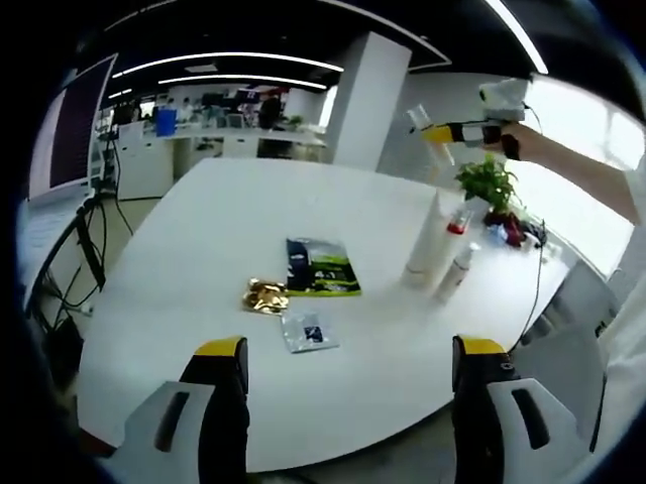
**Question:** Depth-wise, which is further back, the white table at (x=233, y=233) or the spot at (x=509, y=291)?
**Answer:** The spot at (x=509, y=291)

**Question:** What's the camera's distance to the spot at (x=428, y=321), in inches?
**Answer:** About 12.3in

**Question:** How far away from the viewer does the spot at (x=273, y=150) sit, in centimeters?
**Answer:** About 305.7cm

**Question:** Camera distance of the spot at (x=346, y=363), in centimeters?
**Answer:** About 22.7cm

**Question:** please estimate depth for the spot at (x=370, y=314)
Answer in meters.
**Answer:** About 0.305m

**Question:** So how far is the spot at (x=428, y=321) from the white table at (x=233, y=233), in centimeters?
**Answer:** About 39.5cm

